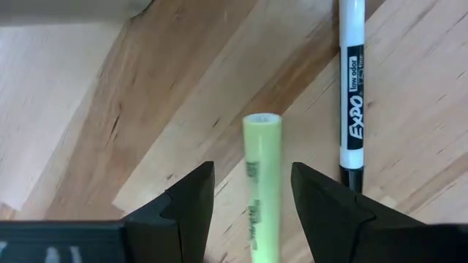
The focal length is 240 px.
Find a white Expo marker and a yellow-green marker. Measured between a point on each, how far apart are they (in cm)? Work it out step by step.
White Expo marker: at (351, 87), depth ≈ 10.7 cm
Yellow-green marker: at (262, 182), depth ≈ 11.9 cm
Gap across the image ≈ 6.0 cm
Depth gap = 11.9 − 10.7 = 1.2 cm
Straight-line distance = √(gap across the image² + depth gap²) = √(6.0² + 1.2²) = 6.1 cm
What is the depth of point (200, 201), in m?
0.08
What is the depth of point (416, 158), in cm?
12.5
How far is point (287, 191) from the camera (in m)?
0.14
